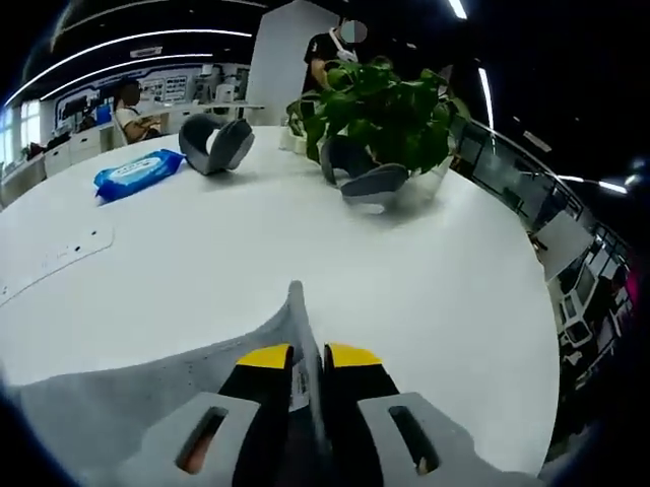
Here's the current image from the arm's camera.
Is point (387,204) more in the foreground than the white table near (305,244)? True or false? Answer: false
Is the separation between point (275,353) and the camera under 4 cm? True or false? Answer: false
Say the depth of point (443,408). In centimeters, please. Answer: I'd say 10.8 cm.
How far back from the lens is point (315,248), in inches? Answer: That's 9.1 in.
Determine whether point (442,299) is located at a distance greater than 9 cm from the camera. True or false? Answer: true
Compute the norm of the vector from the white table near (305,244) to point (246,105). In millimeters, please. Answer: Close to 2813 mm.
